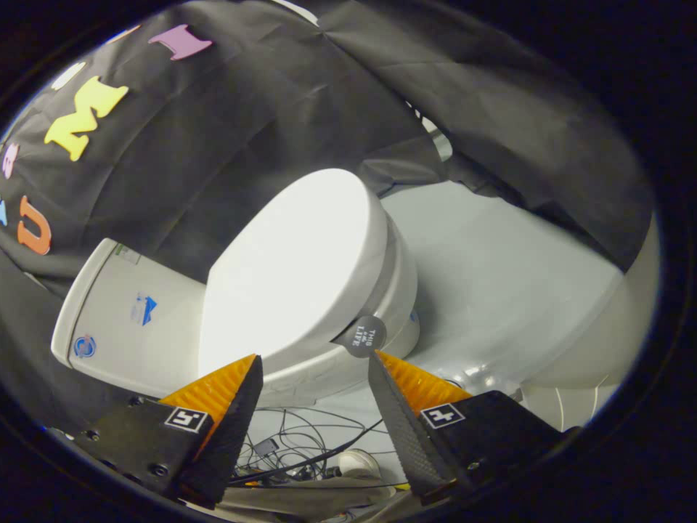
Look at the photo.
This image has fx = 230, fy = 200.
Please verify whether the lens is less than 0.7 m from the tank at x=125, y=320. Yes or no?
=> yes
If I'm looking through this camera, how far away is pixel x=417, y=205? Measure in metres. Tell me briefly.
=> The distance from the camera to pixel x=417, y=205 is 0.772 m.
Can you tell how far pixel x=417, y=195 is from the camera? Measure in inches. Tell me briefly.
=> From the lens, pixel x=417, y=195 is about 31.5 in away.
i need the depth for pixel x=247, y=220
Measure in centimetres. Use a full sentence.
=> Seen from the camera, pixel x=247, y=220 lies at a depth of 99.4 cm.
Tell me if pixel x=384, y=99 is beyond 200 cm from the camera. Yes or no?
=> no
